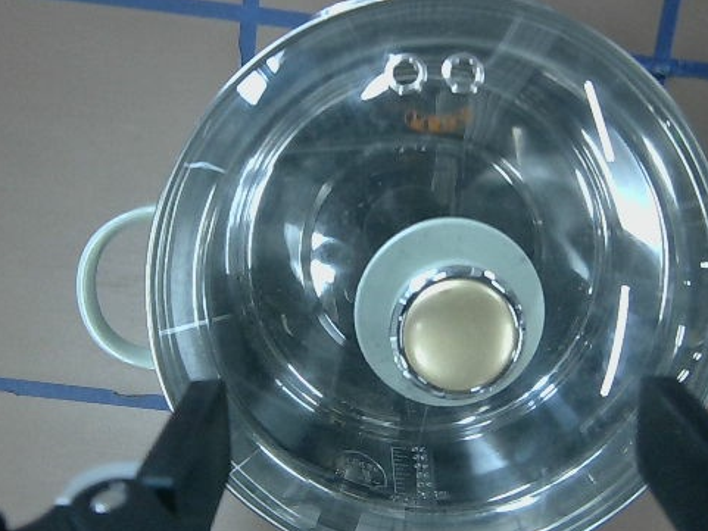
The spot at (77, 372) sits 17.1 in from the camera.
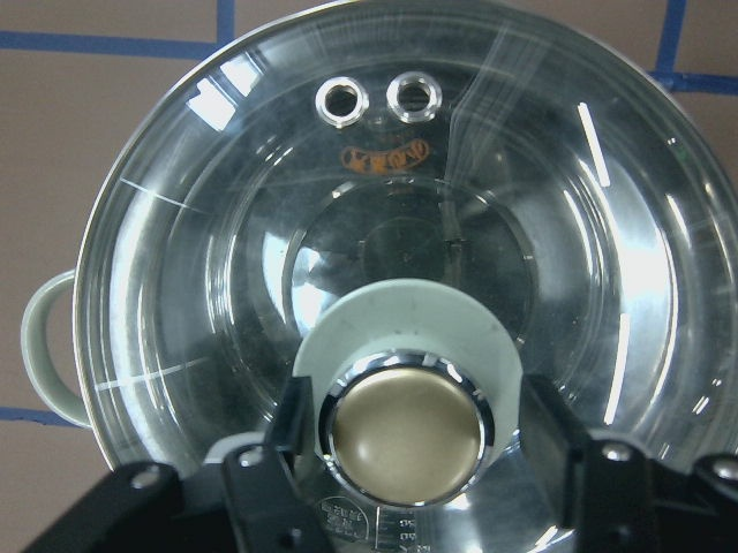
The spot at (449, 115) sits 6.1 in from the camera.
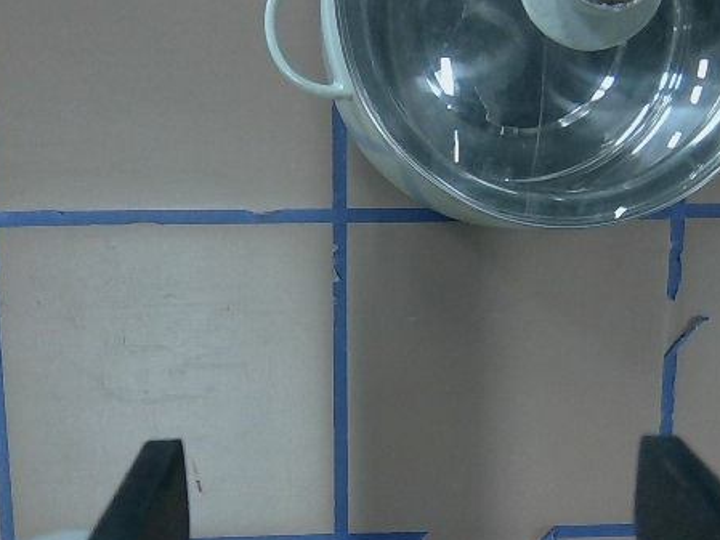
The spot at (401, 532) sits 21.5 in from the camera.
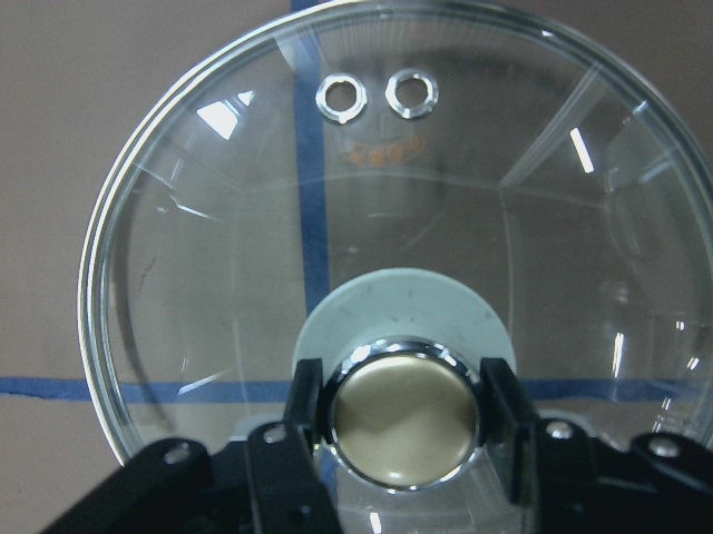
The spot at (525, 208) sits 7.8 in from the camera.
